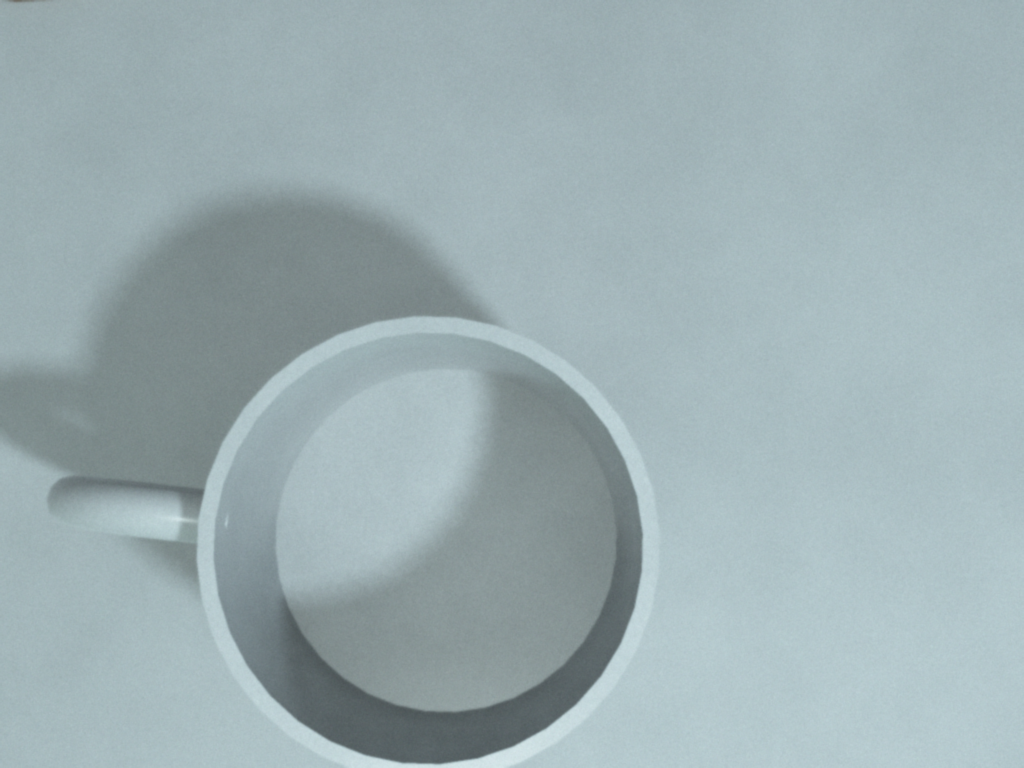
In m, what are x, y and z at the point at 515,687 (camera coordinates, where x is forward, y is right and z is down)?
(0.341, 0.001, 0.068)

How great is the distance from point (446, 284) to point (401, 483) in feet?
0.155

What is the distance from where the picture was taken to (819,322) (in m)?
0.352

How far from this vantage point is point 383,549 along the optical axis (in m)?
0.344

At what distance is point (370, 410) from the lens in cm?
34.6

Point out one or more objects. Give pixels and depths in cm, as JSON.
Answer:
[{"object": "mug", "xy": [414, 545], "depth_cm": 34.4}]

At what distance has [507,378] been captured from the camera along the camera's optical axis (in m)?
0.341

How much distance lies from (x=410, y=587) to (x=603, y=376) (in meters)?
0.065

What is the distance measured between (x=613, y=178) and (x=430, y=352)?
73 millimetres

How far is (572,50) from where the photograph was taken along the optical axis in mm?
357

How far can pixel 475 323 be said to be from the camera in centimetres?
27.6

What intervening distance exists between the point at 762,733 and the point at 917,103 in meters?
0.150

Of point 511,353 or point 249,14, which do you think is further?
point 249,14

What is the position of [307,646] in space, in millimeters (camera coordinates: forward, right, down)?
(337, -45, 58)

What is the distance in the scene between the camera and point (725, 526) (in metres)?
0.348

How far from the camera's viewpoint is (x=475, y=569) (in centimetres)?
34.3

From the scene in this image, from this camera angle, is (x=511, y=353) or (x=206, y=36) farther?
(x=206, y=36)
